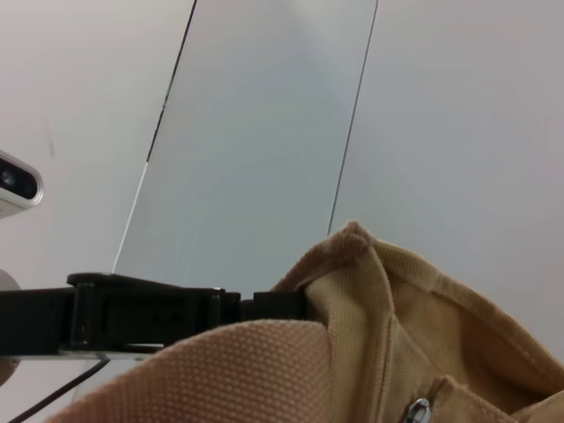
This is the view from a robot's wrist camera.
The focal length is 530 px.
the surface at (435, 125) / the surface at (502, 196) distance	13cm
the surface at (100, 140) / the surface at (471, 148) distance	58cm
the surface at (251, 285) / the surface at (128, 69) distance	45cm
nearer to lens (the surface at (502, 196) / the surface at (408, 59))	the surface at (502, 196)
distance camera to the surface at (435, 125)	65cm
